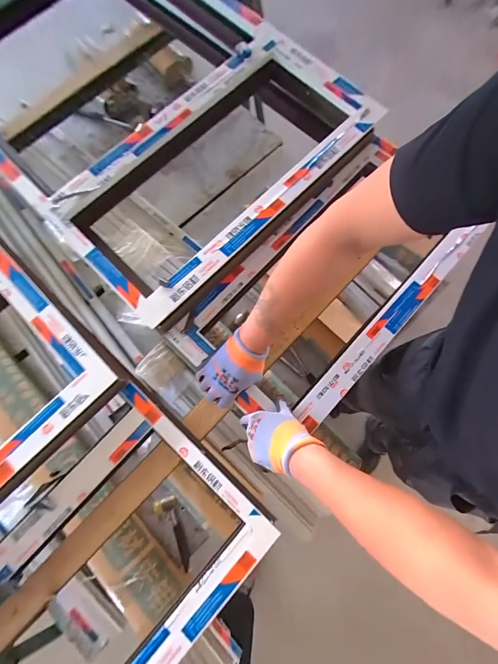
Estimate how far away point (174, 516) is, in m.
0.720
